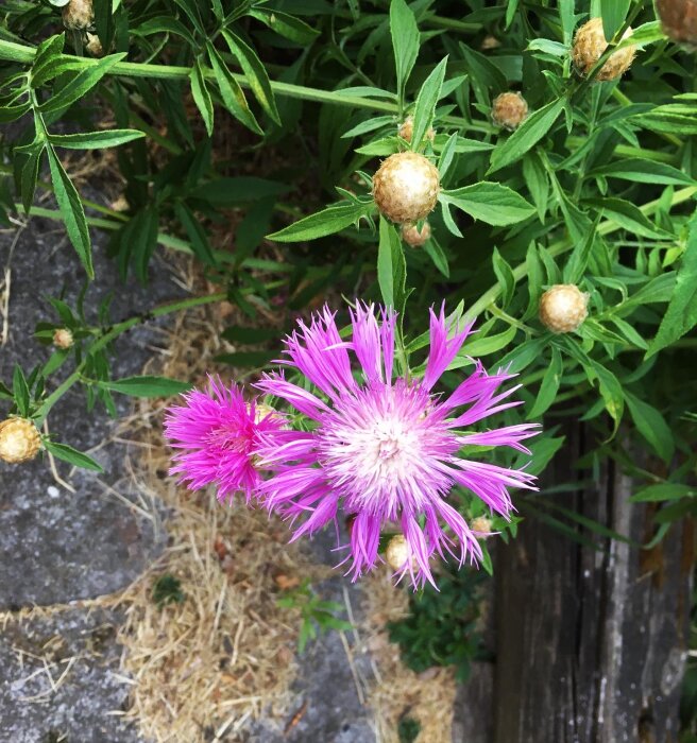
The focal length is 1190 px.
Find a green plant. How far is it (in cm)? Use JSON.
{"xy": [312, 612], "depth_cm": 52.9}
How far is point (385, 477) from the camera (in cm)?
26.8
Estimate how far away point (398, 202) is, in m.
0.25
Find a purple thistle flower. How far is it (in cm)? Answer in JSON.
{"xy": [386, 443], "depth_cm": 26.7}
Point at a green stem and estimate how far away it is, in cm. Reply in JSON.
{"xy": [113, 337], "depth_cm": 37.7}
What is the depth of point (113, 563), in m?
0.49
